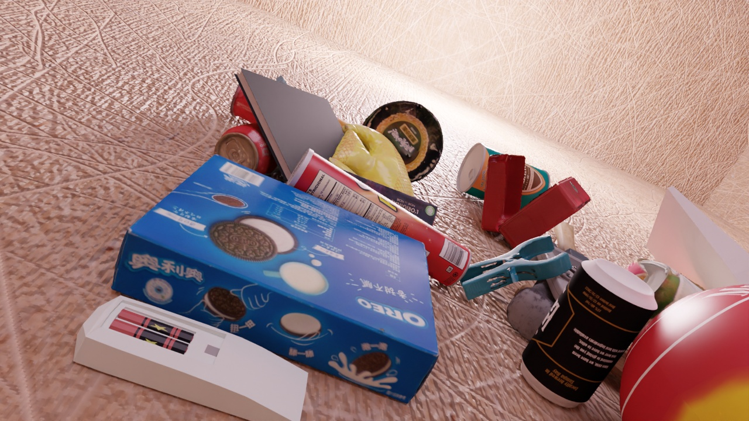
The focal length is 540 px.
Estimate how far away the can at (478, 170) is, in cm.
102.3
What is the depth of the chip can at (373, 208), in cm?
58.8
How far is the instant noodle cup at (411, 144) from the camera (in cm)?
92.1
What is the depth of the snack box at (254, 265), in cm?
46.7
